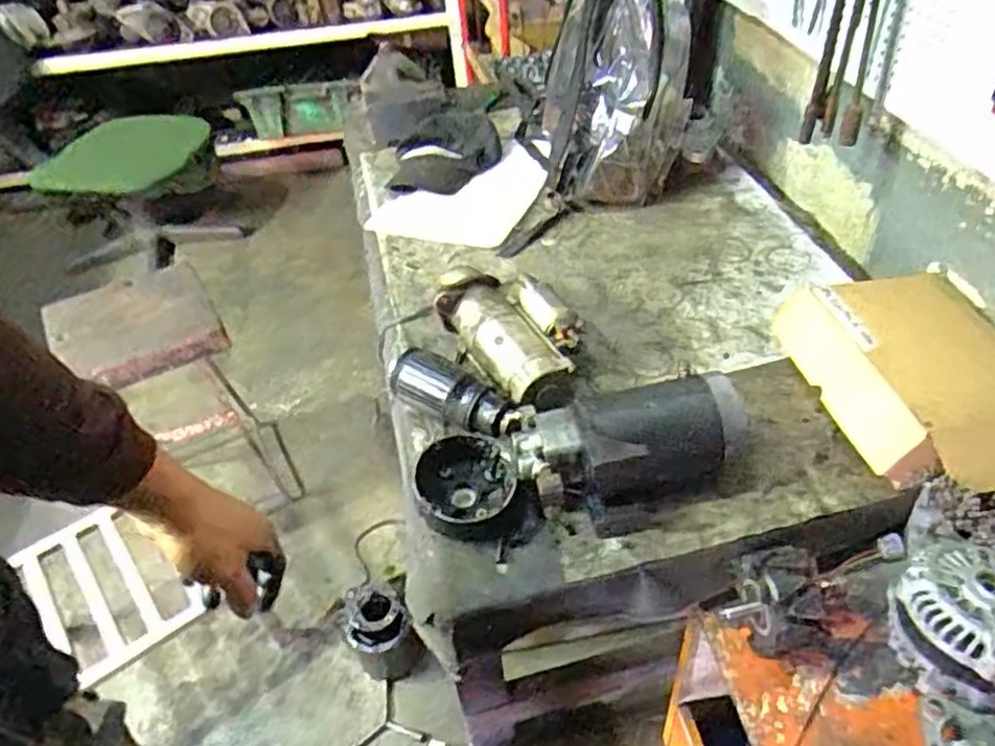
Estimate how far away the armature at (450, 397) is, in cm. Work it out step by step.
Opposite edges: (391, 370), (503, 429)
Actual size ~ 15.8 cm
Apparent size = sqrt((503 - 391)**2 + (429 - 370)**2) = 127 px
Focal length ~ 710 px
Distance from the camera = focal length * actual size / apparent size = 710 * 15.8 / 127 = 88.3 cm
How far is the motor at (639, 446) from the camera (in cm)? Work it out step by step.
Opposite edges: (518, 477), (738, 393)
Actual size ~ 26.3 cm
Apparent size = sqrt((738 - 518)**2 + (477 - 393)**2) = 235 px
Distance from the camera = focal length * actual size / apparent size = 710 * 26.3 / 235 = 79.5 cm
